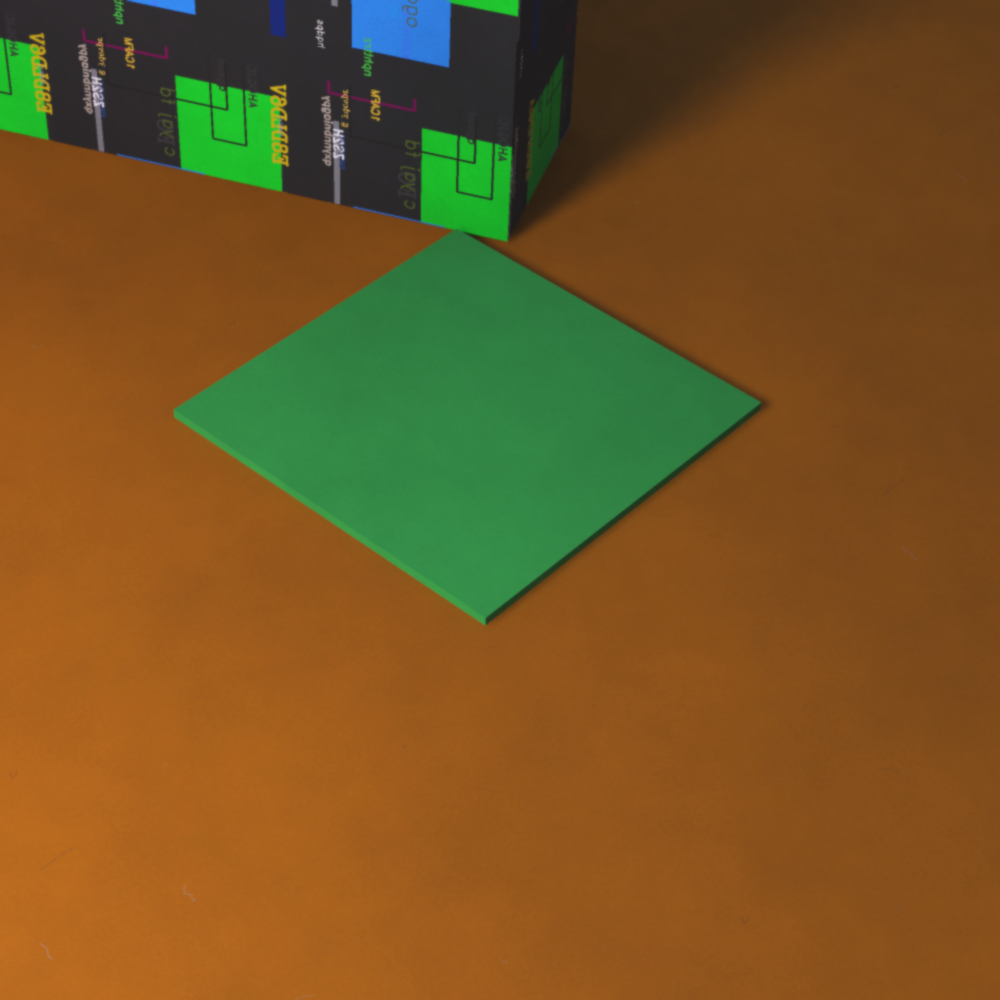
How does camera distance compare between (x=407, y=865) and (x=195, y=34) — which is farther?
(x=195, y=34)

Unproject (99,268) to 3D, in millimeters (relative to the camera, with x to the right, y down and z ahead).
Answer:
(-108, -63, 652)

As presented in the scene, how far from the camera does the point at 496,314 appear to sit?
0.640 m

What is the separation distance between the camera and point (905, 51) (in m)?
0.745

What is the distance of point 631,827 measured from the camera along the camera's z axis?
1.698 ft

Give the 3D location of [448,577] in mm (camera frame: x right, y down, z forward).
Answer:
(-12, 18, 567)

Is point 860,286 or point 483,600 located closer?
point 483,600

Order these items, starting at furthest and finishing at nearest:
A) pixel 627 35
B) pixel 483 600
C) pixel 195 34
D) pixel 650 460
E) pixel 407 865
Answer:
1. pixel 627 35
2. pixel 195 34
3. pixel 650 460
4. pixel 483 600
5. pixel 407 865

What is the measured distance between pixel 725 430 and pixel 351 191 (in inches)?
5.32

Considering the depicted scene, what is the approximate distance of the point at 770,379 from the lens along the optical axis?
628 mm

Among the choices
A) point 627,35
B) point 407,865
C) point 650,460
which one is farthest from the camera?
point 627,35

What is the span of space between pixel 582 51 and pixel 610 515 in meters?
0.209

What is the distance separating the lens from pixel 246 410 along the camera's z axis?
0.608m

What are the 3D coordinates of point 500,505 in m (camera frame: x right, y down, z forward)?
(0.000, 0.001, 0.586)

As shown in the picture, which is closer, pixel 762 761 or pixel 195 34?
pixel 762 761

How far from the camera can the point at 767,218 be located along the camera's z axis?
2.229 ft

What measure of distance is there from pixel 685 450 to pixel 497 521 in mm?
54

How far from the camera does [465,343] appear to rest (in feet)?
2.068

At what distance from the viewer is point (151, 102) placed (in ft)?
2.207

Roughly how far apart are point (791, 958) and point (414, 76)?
265 millimetres

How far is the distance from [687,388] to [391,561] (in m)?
0.098

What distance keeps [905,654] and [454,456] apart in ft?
0.400

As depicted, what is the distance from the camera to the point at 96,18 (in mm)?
659
